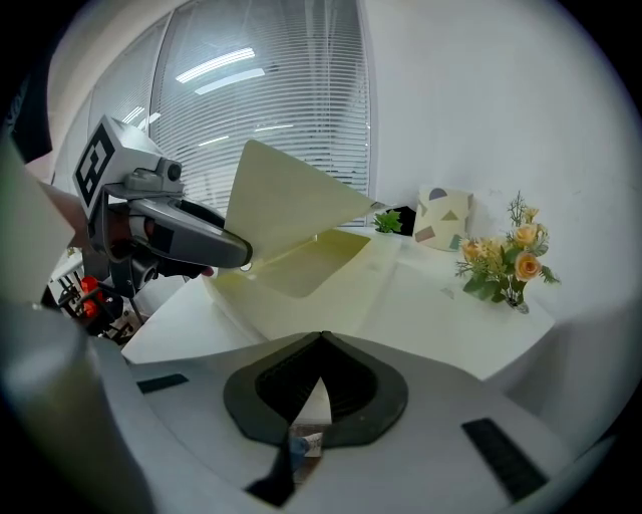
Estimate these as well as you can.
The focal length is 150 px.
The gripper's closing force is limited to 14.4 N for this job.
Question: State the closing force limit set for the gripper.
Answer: The gripper's closing force is limited to 14.4 N.

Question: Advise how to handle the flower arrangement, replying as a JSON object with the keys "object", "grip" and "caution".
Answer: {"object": "flower arrangement", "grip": "hold gently low down, near the base", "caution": "avoid crushing the petals or tipping it over"}

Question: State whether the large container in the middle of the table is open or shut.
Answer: Open

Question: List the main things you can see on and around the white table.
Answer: Cream box, flowers, patterned container, small green plant, window blinds

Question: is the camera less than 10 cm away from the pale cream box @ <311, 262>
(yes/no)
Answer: No

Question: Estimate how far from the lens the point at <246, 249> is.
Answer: 11.1 cm

